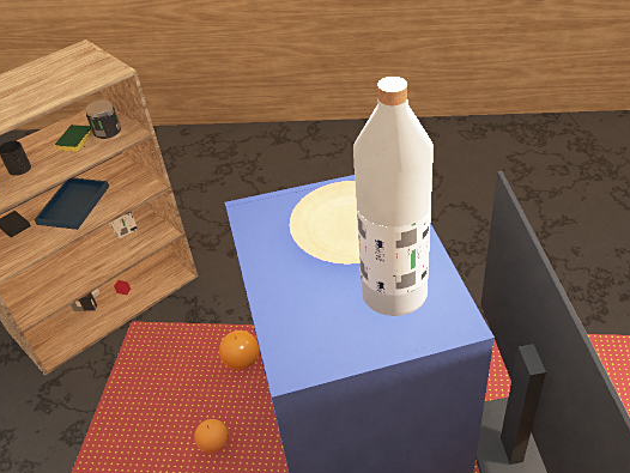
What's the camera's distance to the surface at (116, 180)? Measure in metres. 2.52 meters
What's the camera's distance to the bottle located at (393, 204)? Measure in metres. 0.75 meters
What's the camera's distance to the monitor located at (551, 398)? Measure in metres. 1.00 meters
